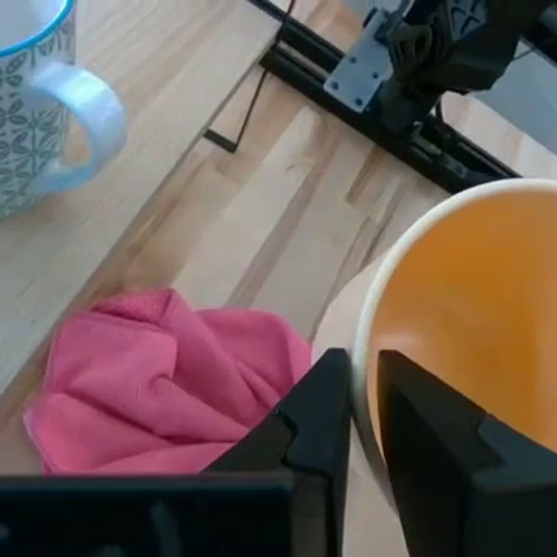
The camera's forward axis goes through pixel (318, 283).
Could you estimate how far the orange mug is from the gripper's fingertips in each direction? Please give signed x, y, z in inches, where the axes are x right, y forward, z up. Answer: (2.1, 1.4, 0.6)
